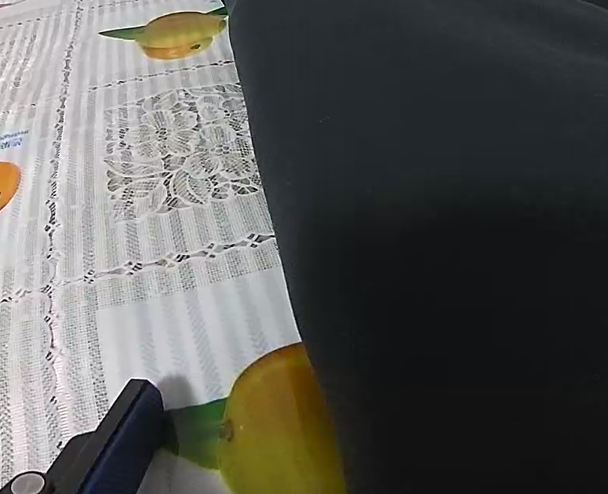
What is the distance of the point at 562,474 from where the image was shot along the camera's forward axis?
69 millimetres

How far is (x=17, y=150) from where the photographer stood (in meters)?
0.18

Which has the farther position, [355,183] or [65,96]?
[65,96]

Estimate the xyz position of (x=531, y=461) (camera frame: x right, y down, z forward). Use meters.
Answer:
(0.040, 0.037, 0.072)

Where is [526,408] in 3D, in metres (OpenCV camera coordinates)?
(0.040, 0.029, 0.078)

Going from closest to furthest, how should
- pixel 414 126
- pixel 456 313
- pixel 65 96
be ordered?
pixel 456 313 < pixel 414 126 < pixel 65 96

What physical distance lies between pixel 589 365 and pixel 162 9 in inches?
12.19

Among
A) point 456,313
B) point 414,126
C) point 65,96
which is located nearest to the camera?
point 456,313

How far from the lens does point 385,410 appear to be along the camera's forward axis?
8.3 cm

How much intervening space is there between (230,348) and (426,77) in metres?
0.09

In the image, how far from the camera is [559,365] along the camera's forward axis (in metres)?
0.08

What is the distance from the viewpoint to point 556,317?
8.8 centimetres

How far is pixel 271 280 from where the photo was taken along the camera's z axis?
0.484 ft

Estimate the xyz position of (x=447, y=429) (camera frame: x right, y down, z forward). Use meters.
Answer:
(0.025, 0.032, 0.079)

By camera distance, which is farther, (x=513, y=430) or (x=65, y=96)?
(x=65, y=96)

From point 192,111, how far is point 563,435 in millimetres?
187

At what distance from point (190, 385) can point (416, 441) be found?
0.220ft

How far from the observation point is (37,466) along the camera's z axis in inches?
4.06

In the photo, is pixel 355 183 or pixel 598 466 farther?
pixel 355 183

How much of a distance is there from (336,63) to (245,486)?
0.12 metres

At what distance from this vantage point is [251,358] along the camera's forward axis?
0.13 metres

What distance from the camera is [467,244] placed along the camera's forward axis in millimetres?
98

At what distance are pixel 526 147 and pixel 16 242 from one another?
6.52 inches
